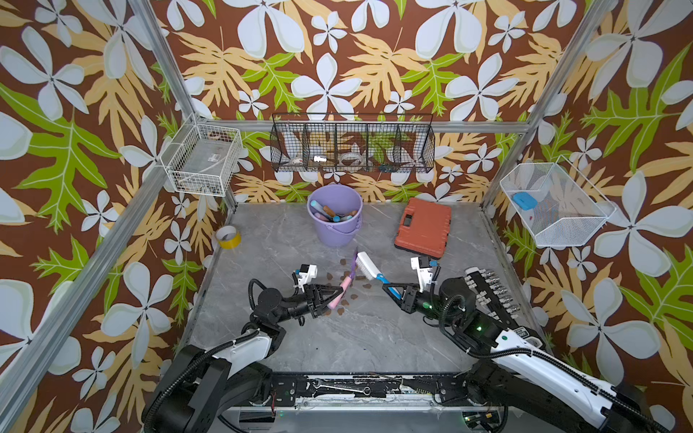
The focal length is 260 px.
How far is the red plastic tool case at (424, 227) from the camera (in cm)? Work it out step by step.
True size ≈ 20.5 cm
Opposite edges: (399, 221), (449, 233)
Size in the image = √((449 − 399)² + (233 − 221)²) = 51 px
Distance = focal length × true size ÷ size in the image = 260 × 20.5 ÷ 51 = 104.5 cm
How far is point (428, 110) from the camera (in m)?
0.911
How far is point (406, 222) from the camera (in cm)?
113.0
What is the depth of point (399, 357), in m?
0.823
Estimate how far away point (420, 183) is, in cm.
117.2
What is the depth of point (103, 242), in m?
0.584
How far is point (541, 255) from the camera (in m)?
0.906
